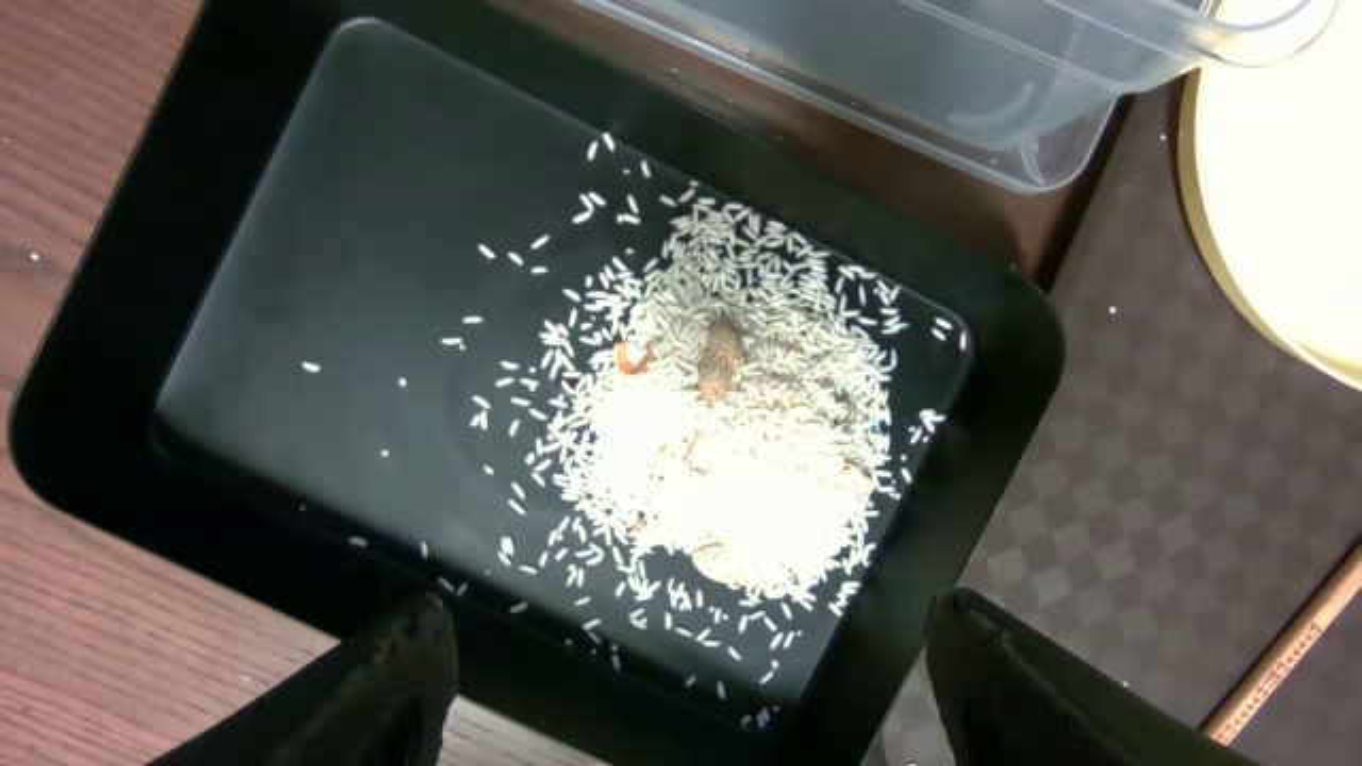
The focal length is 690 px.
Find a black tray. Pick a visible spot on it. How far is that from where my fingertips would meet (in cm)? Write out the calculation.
Where the fingertips would meet: pixel (678, 629), depth ≈ 9.5 cm
Black tray: pixel (192, 471), depth ≈ 23.6 cm
Ahead = object depth - fingertip depth = 23.6 - 9.5 = 14.1 cm
Right of the fingertips ≈ -16.9 cm
Down from the fingertips ≈ -0.4 cm
Total distance = √(ahead² + right² + down²) = √(14.1² + (-16.9)² + (-0.4)²) = 22.0 cm
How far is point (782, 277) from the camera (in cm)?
23.9
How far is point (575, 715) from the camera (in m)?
0.22
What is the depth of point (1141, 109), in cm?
24.0
